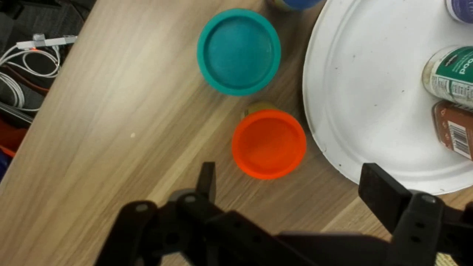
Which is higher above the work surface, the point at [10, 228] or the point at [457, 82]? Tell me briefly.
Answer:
It's the point at [457, 82].
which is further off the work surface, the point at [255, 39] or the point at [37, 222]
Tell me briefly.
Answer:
It's the point at [255, 39].
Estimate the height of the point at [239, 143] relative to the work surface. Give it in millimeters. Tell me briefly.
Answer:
It's 54mm up.
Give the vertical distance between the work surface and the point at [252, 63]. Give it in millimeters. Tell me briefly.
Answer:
It's 50mm up.
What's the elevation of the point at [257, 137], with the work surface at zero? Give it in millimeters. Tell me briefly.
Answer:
Its height is 50mm.
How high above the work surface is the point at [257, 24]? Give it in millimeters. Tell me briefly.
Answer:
It's 52mm up.
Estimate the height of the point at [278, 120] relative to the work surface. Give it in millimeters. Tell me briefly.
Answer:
It's 50mm up.
